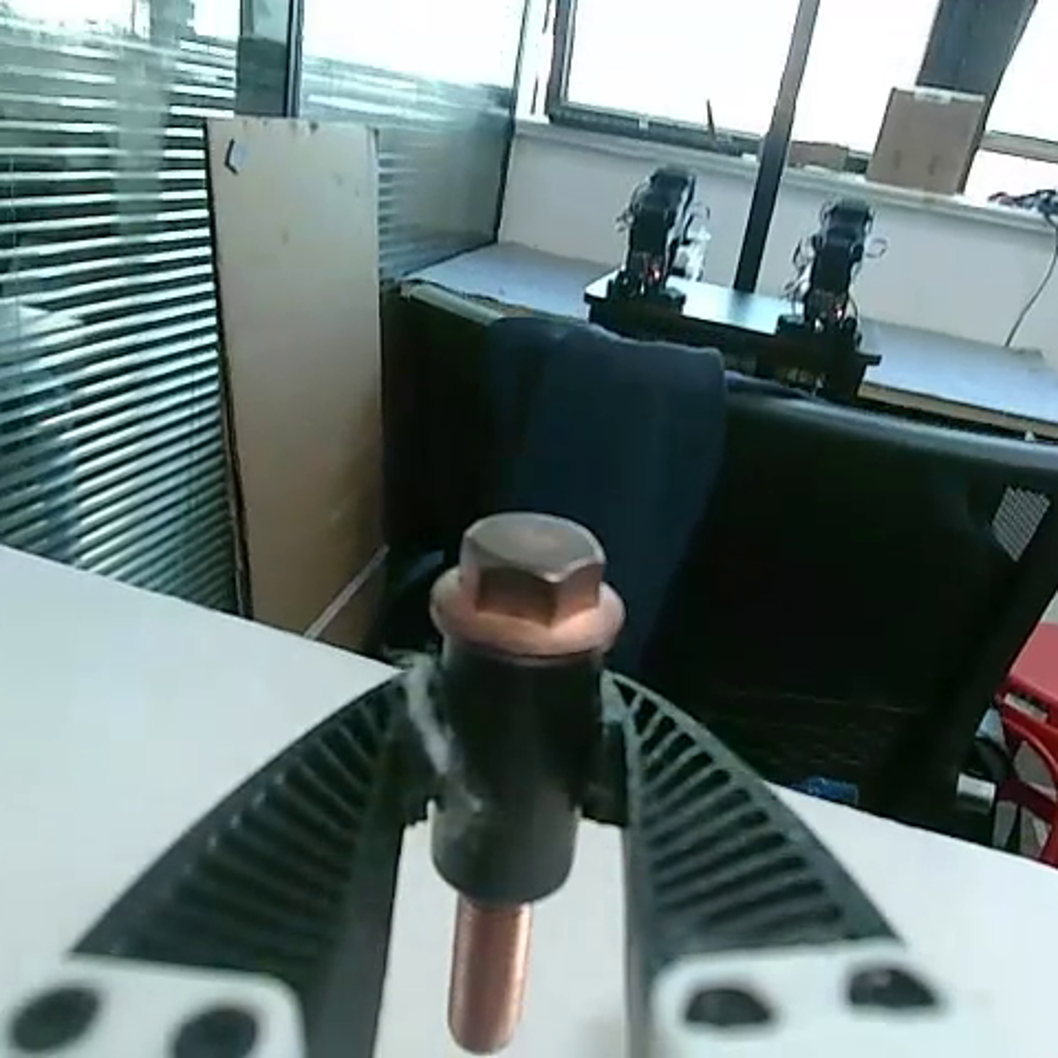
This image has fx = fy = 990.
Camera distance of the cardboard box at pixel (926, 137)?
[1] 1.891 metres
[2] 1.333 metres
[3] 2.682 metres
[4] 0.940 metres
[1]

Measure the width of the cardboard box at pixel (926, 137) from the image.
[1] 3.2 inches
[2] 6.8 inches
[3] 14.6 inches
[2]

